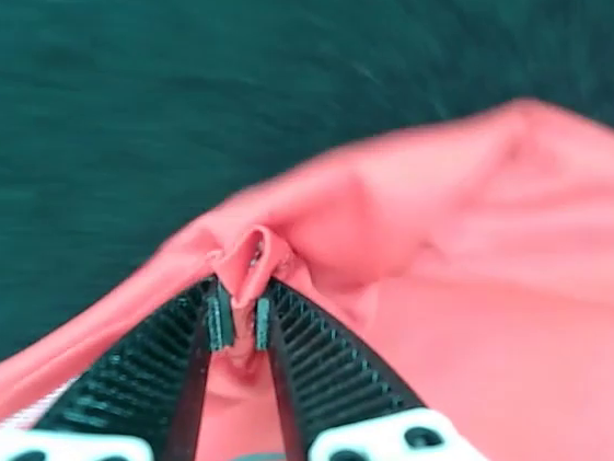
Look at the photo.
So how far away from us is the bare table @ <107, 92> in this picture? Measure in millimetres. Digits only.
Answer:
121
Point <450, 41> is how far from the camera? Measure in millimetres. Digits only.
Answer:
115
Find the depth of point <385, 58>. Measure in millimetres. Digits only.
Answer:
116
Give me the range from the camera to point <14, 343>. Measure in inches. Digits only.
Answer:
5.7
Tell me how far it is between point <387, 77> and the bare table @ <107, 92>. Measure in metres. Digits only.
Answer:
0.069
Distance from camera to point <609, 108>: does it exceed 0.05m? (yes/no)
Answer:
Yes
